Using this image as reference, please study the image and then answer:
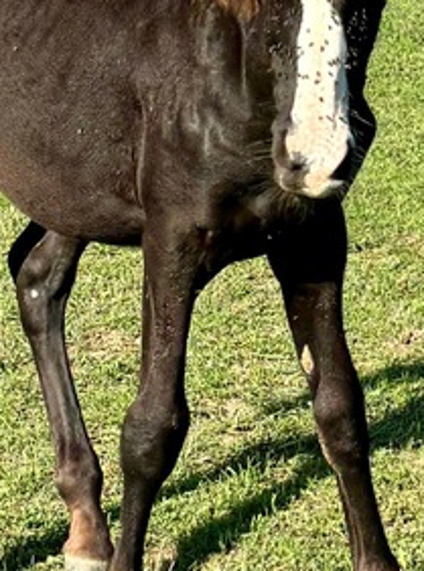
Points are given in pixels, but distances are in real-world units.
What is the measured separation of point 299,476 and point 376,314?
5.12 feet

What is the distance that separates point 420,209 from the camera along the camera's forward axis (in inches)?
298

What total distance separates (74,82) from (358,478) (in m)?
1.28

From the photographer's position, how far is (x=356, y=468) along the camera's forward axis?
3760 millimetres

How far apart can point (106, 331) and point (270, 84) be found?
315 cm

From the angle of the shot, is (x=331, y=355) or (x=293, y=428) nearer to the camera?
(x=331, y=355)

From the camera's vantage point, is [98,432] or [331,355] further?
[98,432]

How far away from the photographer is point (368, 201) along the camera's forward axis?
775cm

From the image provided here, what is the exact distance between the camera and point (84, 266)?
22.9ft

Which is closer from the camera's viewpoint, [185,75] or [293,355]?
[185,75]

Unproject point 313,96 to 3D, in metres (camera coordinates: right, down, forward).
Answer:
(0.20, -0.38, 2.87)

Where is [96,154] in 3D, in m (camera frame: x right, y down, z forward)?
(-0.30, -0.34, 3.75)

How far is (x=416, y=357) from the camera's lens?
587cm

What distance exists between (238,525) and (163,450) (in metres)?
1.06

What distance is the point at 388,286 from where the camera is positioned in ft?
21.7

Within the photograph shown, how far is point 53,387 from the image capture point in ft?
15.2

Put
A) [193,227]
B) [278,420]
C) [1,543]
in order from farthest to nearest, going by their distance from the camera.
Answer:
1. [278,420]
2. [1,543]
3. [193,227]

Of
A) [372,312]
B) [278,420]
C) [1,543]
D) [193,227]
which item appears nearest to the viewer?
[193,227]

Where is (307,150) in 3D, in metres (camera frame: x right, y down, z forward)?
(0.19, -0.26, 2.82)

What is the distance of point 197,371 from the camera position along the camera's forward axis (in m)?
5.78

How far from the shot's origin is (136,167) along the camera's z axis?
11.9 ft

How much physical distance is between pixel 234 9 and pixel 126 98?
497mm

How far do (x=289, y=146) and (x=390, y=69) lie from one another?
7611 mm
